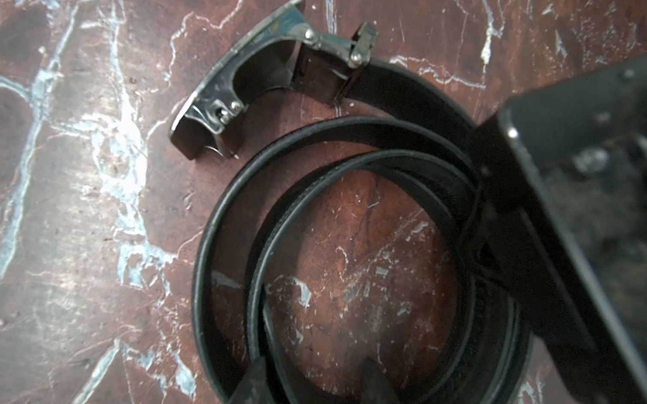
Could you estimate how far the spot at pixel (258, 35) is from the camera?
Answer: 4.0 inches
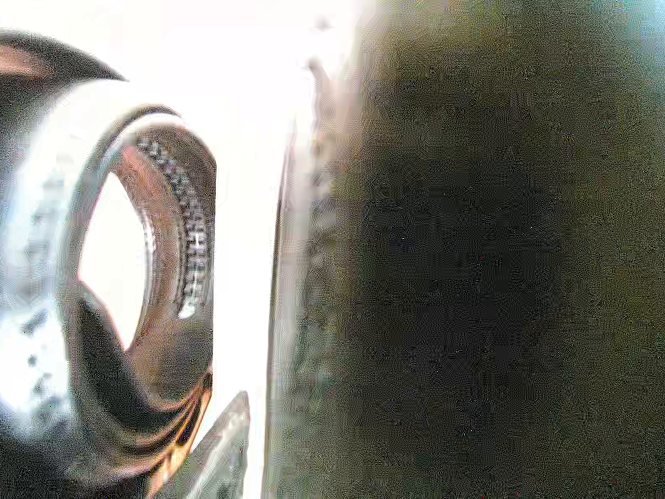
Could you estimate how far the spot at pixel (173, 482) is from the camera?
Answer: 2.4 inches
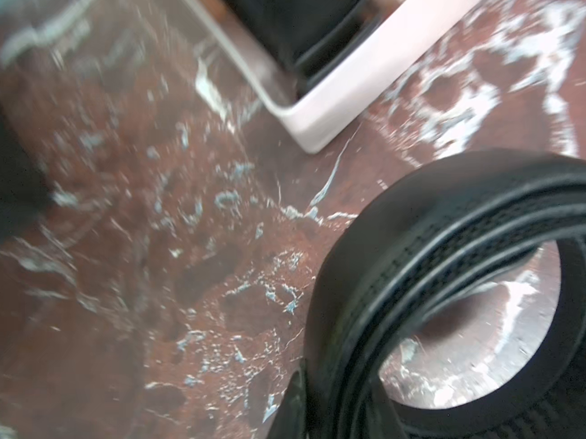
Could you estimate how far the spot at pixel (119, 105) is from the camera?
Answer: 9.2 inches
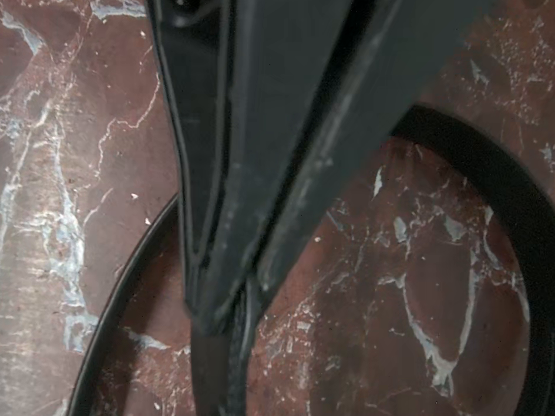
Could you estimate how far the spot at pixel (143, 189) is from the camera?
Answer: 8.3 inches
